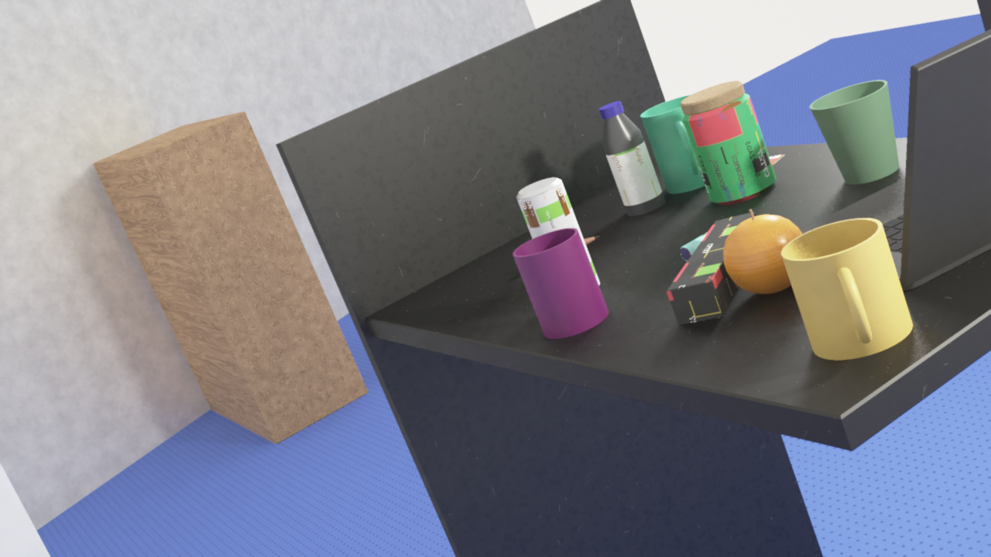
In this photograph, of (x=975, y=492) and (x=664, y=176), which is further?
(x=975, y=492)

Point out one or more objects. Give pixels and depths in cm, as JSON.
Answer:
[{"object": "box", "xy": [705, 278], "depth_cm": 113.9}, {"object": "jar", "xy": [728, 143], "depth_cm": 145.0}]

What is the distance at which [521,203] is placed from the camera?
1.328 metres

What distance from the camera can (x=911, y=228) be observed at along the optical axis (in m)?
0.981

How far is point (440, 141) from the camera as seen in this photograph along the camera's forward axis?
65.82 inches

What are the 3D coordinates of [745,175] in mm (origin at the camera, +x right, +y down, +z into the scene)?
(302, -124, 1460)

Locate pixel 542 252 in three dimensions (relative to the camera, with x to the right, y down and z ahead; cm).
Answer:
(4.7, -2.6, 122.1)

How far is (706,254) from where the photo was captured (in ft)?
3.951

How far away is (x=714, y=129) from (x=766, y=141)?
13.666 feet

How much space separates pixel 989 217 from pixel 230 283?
3205 mm

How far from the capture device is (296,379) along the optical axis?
4.084 meters

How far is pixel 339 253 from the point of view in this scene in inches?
63.34

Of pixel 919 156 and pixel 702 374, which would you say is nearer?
pixel 919 156

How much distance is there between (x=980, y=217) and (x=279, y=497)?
2.875 m

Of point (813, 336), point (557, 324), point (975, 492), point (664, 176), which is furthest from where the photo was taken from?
point (975, 492)

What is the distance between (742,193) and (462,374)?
485 mm

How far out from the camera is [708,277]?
1137mm

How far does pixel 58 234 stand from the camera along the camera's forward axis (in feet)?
14.323
